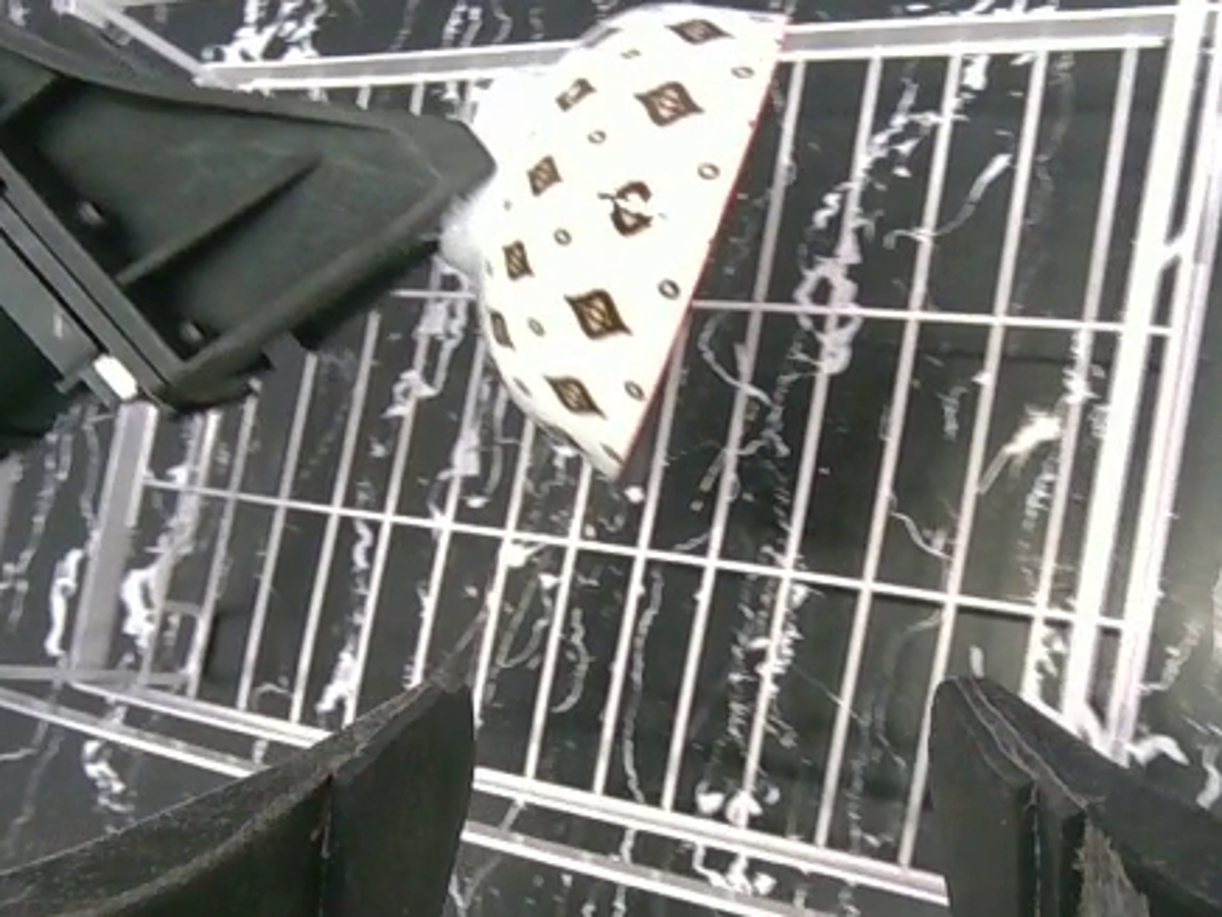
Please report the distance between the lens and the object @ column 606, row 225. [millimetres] 220 mm
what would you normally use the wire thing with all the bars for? holding or drying dishes
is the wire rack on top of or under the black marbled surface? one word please on
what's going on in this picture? a dark gripper is at the top left by a white patterned item with a red edge, above a metal wire rack on a black marbled surface, with another gripper's fingers at the bottom.
